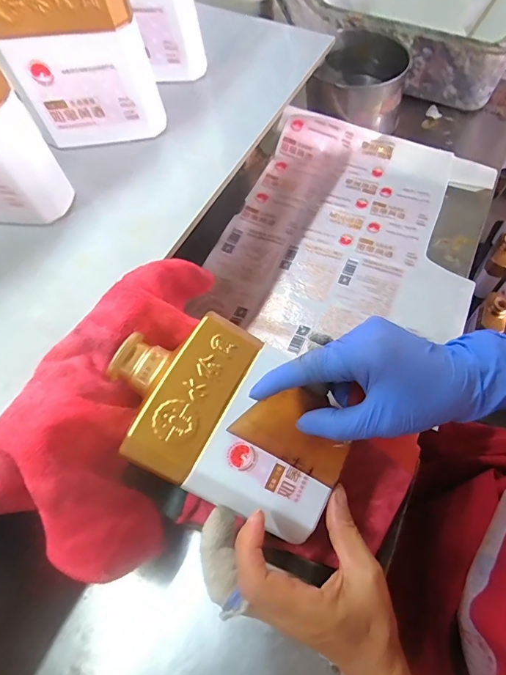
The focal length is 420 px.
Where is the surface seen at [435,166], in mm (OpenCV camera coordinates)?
(251, -226, 542)

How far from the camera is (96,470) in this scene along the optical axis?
0.292 m

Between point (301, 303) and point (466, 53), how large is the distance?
40.5cm

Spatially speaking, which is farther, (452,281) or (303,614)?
(452,281)

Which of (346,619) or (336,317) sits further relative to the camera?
(336,317)

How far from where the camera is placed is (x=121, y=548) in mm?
299

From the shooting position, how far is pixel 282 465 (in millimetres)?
271

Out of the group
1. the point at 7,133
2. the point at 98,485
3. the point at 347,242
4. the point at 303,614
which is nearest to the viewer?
the point at 303,614

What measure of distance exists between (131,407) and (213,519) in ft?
0.324

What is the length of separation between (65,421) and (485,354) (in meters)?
0.266

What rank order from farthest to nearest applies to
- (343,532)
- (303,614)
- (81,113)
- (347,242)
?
(347,242), (81,113), (343,532), (303,614)

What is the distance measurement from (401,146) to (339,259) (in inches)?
8.02

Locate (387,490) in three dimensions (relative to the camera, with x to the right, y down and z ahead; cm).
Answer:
(10.5, 11.9, 29.8)

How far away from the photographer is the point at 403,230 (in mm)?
499

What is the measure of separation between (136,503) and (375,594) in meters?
0.178

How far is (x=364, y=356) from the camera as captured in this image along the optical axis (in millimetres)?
225

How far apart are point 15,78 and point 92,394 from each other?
283 millimetres

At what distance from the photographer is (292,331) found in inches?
17.55

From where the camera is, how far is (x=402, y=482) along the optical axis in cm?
30.1

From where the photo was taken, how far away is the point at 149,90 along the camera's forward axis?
426 mm

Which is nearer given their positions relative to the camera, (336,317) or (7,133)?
(7,133)

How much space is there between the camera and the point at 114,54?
0.383 meters

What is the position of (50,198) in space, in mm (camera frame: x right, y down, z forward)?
(-160, -110, 386)
